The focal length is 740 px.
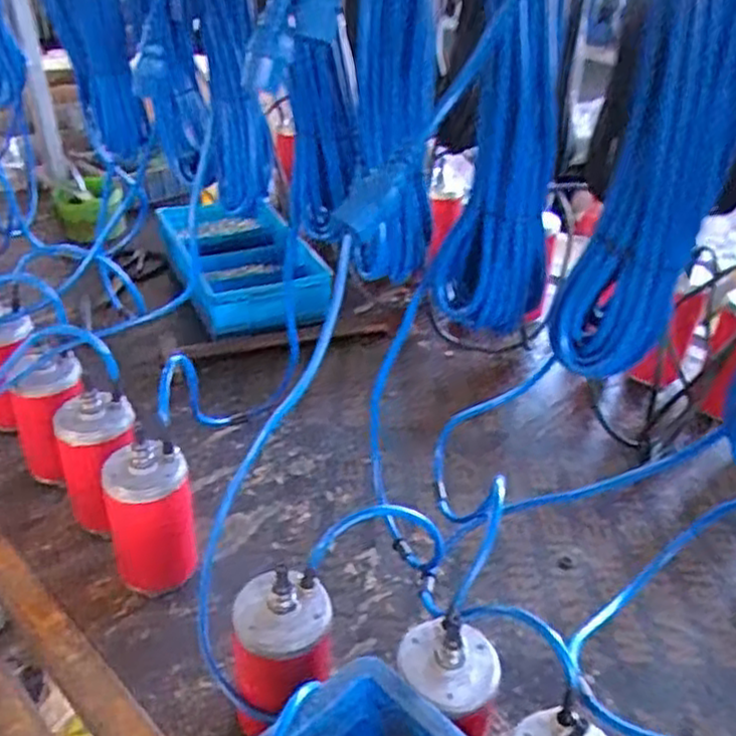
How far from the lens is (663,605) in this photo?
73.8cm

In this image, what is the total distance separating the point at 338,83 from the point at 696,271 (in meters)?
0.564

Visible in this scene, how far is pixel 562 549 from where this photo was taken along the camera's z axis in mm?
793

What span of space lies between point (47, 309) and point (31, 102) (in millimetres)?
635

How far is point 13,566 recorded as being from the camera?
752mm

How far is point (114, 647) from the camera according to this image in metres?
0.688

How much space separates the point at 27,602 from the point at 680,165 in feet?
2.215

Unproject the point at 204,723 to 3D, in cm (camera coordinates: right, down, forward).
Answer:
(-13.8, 30.1, 62.6)

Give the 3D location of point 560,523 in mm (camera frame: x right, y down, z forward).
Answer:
(213, 172, 816)

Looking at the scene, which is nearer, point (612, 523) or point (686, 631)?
point (686, 631)

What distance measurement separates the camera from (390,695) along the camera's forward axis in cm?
49.9

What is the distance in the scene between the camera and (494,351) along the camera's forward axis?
3.540ft

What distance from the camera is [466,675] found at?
0.521m

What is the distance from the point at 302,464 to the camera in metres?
0.891

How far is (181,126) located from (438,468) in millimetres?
437

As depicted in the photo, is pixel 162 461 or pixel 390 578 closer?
pixel 162 461

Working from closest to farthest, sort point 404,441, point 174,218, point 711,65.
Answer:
point 711,65
point 404,441
point 174,218

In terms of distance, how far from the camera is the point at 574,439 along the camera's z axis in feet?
3.129

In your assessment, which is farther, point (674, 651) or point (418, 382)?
point (418, 382)

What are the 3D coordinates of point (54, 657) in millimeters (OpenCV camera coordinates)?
(-281, 260, 663)

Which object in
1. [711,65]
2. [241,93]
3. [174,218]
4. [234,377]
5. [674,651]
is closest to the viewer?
[711,65]

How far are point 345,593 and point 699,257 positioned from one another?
1.877 ft

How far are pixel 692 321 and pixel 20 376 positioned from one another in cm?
80.0
